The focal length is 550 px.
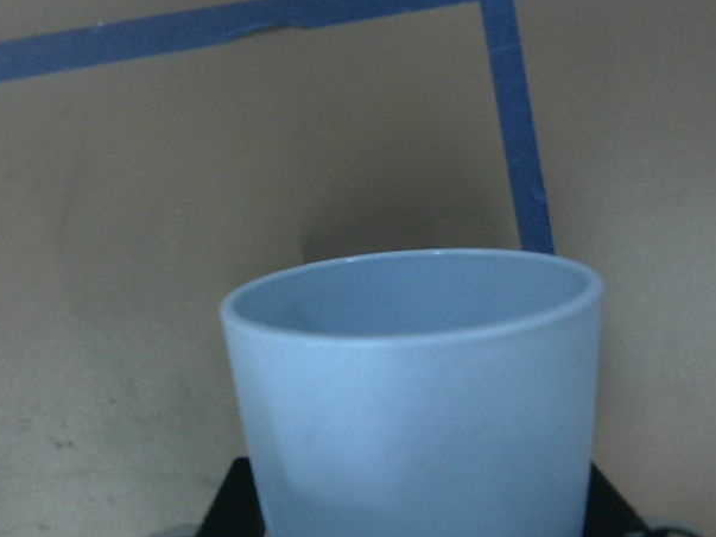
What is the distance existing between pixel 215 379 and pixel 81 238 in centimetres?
5.4

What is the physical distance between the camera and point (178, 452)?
0.530ft

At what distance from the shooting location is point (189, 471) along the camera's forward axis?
163 millimetres

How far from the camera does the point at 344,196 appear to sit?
160 millimetres

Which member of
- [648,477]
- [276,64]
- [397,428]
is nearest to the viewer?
[397,428]

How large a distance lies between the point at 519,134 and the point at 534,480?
100mm

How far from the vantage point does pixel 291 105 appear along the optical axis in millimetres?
156

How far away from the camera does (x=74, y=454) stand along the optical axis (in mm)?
158

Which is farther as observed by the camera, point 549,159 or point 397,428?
point 549,159

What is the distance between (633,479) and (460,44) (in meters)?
0.15

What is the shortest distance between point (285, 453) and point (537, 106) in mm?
121

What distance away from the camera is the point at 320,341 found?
0.335 ft

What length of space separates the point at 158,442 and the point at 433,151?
11.7cm

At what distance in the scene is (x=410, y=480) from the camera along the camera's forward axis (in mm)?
96

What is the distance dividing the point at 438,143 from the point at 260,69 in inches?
2.14

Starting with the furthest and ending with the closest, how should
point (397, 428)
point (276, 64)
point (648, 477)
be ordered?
point (648, 477) > point (276, 64) > point (397, 428)

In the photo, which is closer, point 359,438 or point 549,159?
point 359,438

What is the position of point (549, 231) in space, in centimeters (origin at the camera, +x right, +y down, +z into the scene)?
(5.8, -1.1, 16.6)

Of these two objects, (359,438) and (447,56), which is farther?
(447,56)

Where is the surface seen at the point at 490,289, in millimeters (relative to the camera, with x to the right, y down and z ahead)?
(39, 6, 160)

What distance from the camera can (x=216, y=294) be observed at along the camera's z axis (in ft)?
0.52

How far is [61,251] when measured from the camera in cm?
15.3

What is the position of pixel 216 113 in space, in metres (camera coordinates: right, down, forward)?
(-0.039, -0.043, 0.154)
